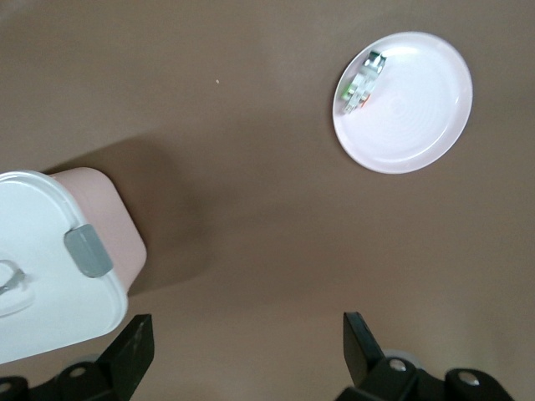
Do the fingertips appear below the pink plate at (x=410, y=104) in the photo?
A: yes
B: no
A
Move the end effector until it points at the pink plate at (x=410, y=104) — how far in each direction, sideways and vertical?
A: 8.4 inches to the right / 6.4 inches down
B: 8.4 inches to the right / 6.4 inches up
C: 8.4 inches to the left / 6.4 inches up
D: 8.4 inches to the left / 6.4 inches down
B
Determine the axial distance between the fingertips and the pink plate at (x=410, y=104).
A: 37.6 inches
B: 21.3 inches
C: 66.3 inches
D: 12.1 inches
D
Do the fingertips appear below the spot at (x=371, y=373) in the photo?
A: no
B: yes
A
